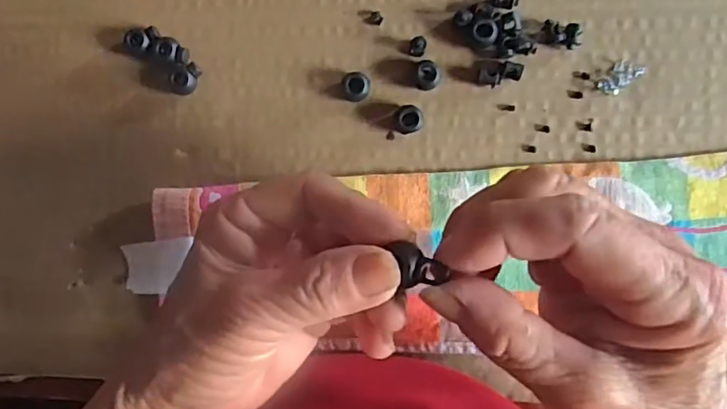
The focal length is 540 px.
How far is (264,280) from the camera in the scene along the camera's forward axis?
19.1cm

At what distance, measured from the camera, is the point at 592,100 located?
28.8cm

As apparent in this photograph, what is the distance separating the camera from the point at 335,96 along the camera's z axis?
0.960ft

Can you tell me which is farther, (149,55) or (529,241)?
(149,55)

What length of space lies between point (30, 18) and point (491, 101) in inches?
10.42

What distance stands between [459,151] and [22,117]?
0.817 feet

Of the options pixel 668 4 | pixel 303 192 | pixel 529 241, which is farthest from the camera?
pixel 668 4

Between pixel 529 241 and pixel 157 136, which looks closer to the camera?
pixel 529 241

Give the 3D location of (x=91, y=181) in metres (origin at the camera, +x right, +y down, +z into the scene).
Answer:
(-0.158, -0.013, 0.302)

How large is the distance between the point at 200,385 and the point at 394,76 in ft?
0.593

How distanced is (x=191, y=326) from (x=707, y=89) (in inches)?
10.69

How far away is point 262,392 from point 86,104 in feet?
0.628

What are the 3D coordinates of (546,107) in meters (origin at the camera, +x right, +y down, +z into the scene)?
(0.095, -0.051, 0.290)

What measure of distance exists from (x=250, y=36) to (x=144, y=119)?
0.076 meters

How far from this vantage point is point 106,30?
0.965 feet

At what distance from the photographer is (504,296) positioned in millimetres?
177

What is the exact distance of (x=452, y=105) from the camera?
0.953 feet

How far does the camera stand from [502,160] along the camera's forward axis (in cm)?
29.1

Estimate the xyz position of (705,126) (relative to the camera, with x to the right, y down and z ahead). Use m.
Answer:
(0.172, -0.040, 0.288)

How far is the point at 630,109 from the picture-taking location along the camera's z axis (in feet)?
0.944

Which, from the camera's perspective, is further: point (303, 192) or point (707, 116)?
point (707, 116)

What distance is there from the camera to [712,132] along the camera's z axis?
28.8cm

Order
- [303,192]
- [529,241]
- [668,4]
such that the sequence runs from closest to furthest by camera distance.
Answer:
[529,241]
[303,192]
[668,4]
